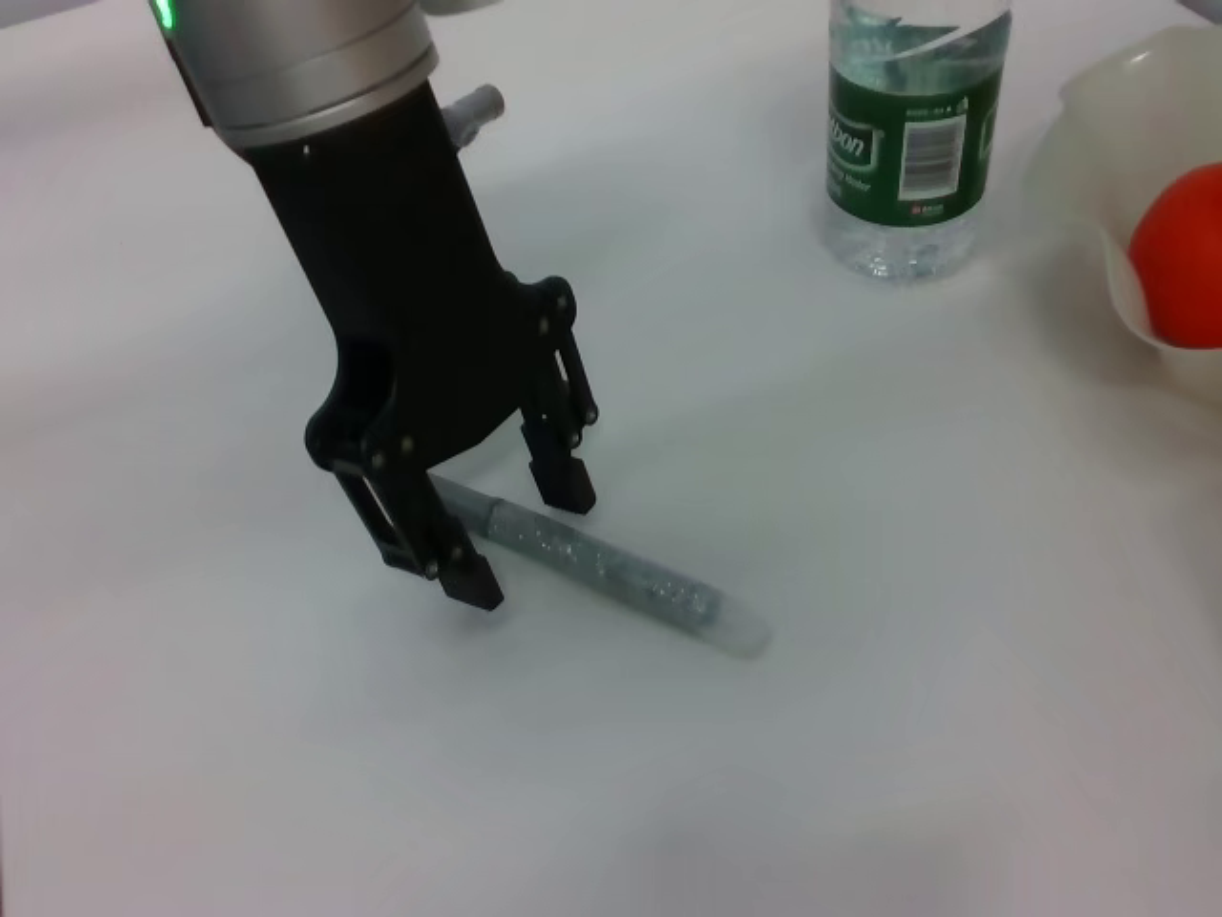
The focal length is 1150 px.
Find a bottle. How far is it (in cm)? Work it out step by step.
Pixel: (913, 94)
Edges: (829, 137), (991, 141)
Size in the image = sqrt((991 - 829)**2 + (141 - 137)**2) = 162 px
Physical size ~ 5.6 cm
Distance = focal length * physical size / size in the image = 1150 * 5.6 / 162 = 39.8 cm
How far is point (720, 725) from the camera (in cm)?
32.7
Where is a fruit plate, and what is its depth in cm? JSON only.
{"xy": [1138, 123], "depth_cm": 43.5}
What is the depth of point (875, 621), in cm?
34.6
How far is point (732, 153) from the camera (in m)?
0.518
